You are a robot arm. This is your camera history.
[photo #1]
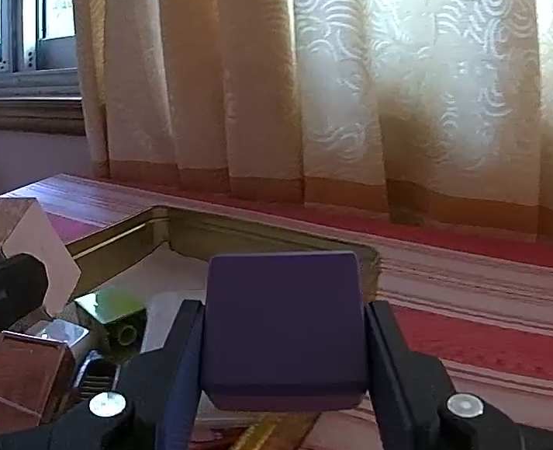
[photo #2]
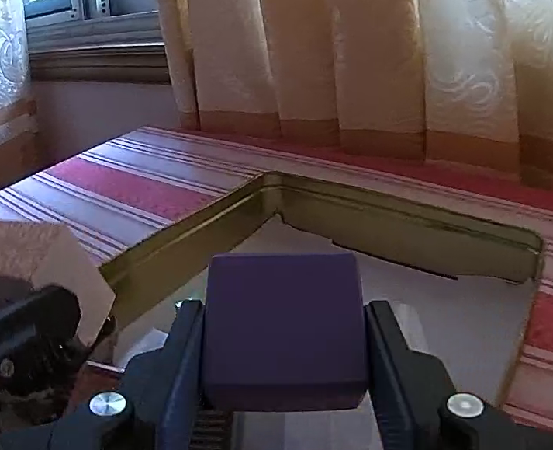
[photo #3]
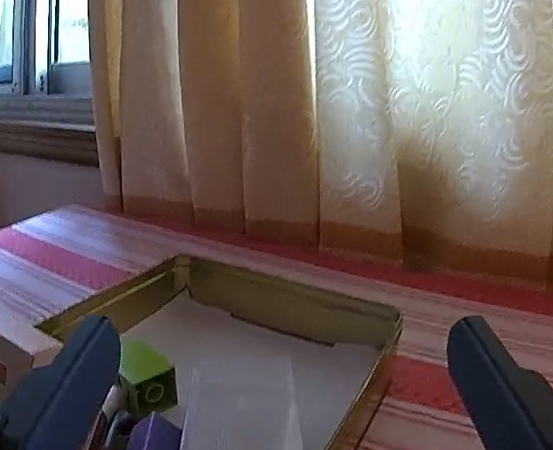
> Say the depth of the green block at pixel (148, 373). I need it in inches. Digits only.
10.6
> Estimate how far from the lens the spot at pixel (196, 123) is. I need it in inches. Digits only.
21.4
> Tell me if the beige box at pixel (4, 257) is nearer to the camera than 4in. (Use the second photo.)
no
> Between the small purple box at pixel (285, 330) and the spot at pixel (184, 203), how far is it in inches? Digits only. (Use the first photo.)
18.0
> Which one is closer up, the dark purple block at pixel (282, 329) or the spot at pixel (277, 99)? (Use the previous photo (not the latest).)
dark purple block at pixel (282, 329)
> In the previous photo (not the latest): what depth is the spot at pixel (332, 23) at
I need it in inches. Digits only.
16.6
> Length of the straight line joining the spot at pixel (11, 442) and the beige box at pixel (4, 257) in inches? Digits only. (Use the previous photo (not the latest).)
3.3
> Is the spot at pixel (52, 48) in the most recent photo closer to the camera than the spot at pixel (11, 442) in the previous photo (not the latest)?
no
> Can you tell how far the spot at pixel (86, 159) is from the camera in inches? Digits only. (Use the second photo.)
21.3
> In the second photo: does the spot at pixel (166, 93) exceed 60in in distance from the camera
no
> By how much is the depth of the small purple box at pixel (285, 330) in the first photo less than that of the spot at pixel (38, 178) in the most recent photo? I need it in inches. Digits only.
26.9
